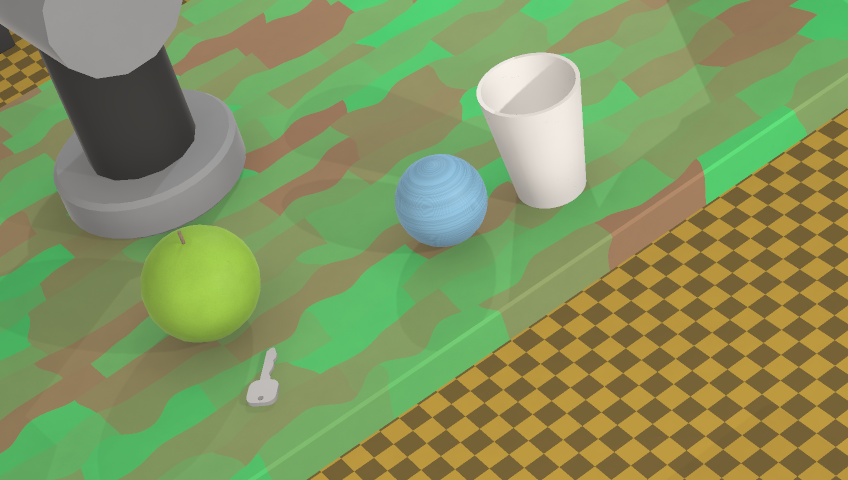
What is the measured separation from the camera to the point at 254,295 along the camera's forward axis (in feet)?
3.844

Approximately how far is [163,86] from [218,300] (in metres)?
0.202

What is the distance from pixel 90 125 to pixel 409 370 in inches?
12.43

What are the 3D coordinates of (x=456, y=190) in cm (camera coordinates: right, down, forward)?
(2.2, -3.3, 117.1)

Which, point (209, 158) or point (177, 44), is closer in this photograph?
point (209, 158)

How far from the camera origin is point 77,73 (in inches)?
48.56

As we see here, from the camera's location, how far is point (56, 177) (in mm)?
1321

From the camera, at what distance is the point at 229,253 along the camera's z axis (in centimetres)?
115.8

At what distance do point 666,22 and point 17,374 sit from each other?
554 mm

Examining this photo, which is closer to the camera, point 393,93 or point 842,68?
point 842,68

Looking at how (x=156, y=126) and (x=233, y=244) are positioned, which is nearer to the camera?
(x=233, y=244)

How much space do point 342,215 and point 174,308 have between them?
0.168 meters

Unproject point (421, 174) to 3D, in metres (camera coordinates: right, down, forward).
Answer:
(-0.002, -0.044, 1.177)

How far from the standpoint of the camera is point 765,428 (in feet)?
7.243

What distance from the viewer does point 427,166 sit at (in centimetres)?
118.0

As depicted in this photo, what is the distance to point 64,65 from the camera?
1189 mm

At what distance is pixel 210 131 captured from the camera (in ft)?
4.326
